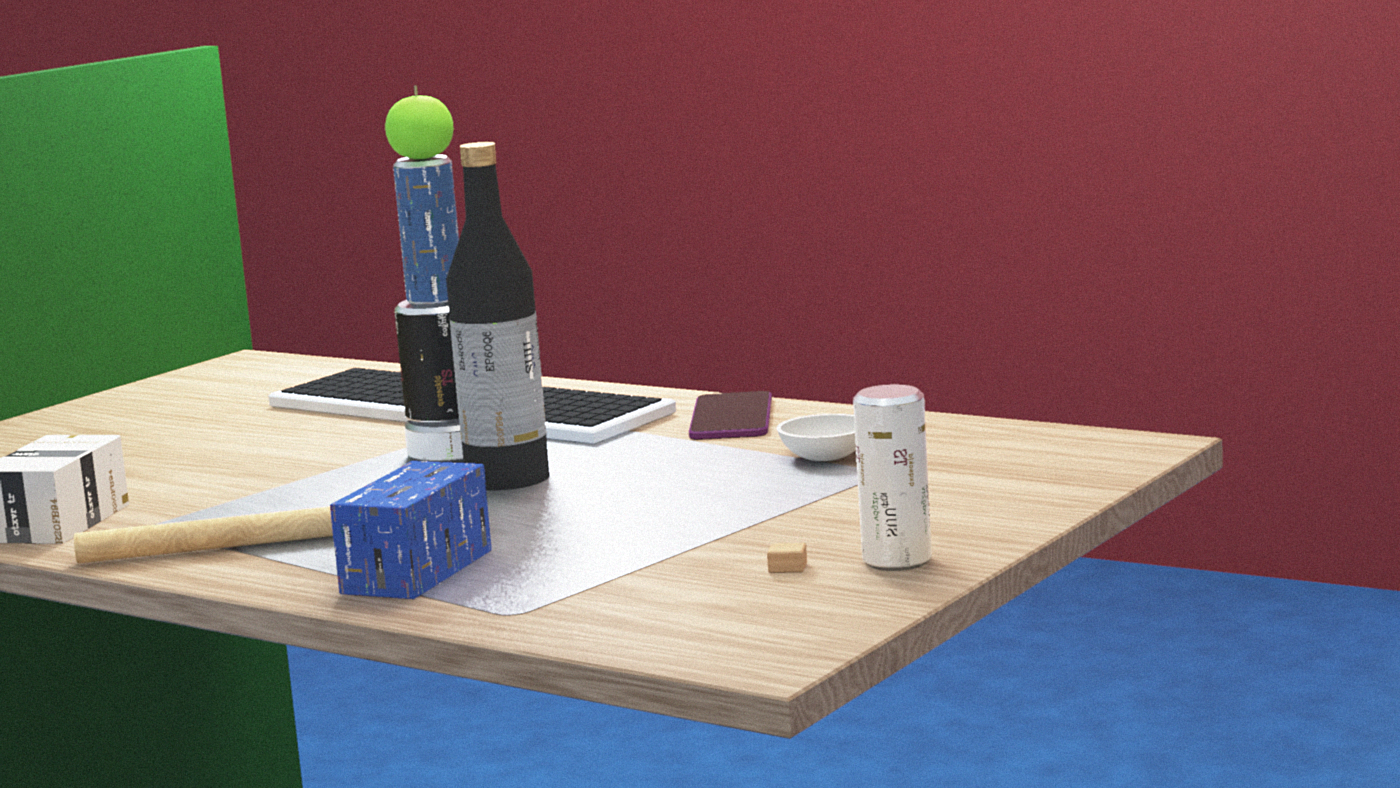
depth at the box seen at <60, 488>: 2.03 metres
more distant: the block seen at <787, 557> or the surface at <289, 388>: The surface at <289, 388>
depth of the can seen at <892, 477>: 1.78 metres
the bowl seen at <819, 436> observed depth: 2.10 metres
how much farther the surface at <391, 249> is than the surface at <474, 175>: 3.03 metres
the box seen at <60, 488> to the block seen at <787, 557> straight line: 0.65 metres
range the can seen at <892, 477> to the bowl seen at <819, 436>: 0.32 metres
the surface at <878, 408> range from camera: 1.77 metres
